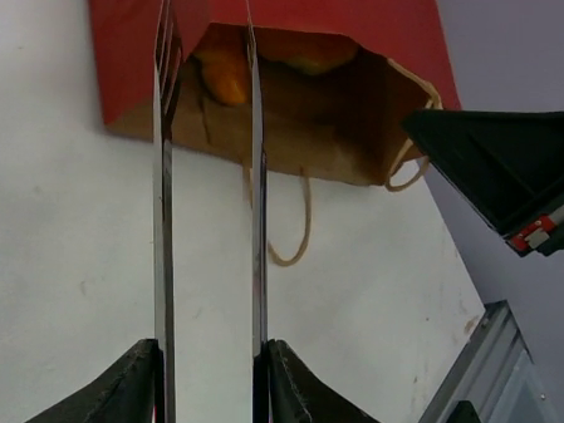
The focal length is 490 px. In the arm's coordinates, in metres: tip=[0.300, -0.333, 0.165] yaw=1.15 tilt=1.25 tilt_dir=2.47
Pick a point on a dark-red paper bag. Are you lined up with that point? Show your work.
Dark-red paper bag: at (338, 13)
Spot straight below the gripper: (49, 385)
Gap right in the image ≈ 0.107 m
Gap up in the image ≈ 0.222 m
Image right, in the arm's axes = (cos(yaw), sin(yaw)) = (cos(1.15), sin(1.15)) = (0.408, 0.913)
Image up, in the arm's axes = (-sin(yaw), cos(yaw)) = (-0.913, 0.408)
Move = gap right × image right + gap up × image up = 0.107 × (0.408, 0.913) + 0.222 × (-0.913, 0.408) = (-0.159, 0.188) m
Goal = tip + move = (0.300, -0.333) + (-0.159, 0.188) = (0.141, -0.145) m
Distance to move = √((-0.159)² + 0.188²) = 0.246 m
Lined up (within 0.02 m)? 0.246 ≥ 0.02, so no
